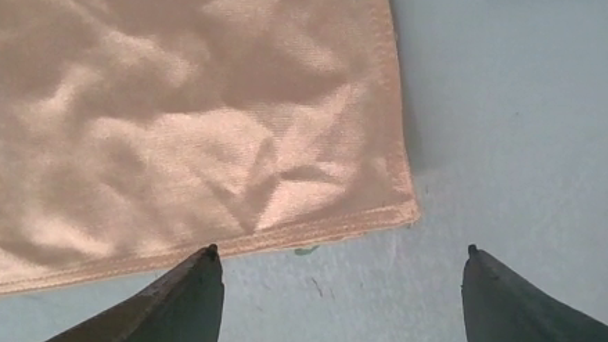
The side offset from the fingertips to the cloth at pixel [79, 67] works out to 9.5 centimetres to the left.
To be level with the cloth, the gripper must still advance 8.9 centimetres.
